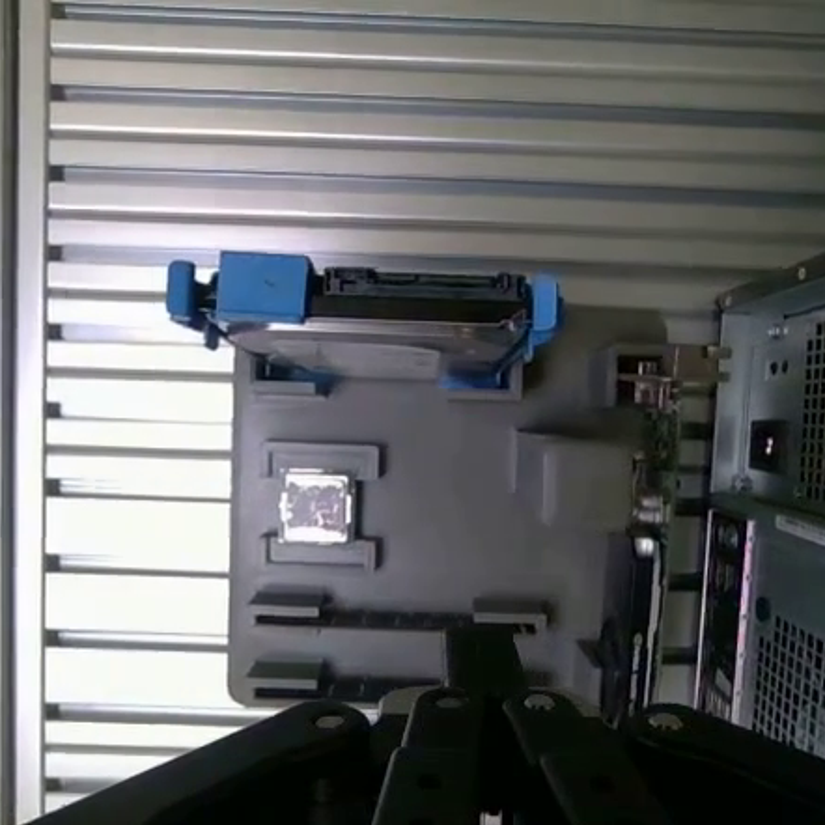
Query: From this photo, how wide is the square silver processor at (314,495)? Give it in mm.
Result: 36 millimetres, roughly.
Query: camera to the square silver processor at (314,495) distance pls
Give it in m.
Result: Around 0.357 metres.
